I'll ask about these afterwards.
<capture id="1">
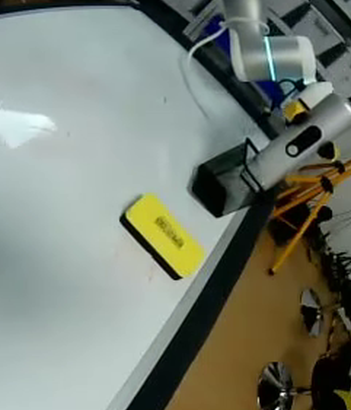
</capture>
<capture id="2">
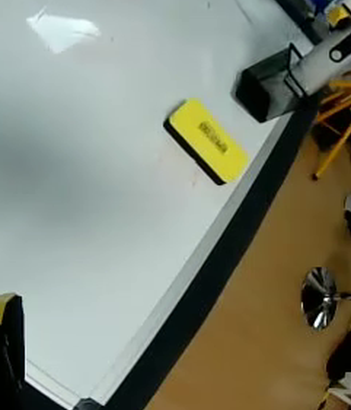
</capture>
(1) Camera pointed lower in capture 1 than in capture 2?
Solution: no
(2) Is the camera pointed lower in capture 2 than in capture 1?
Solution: yes
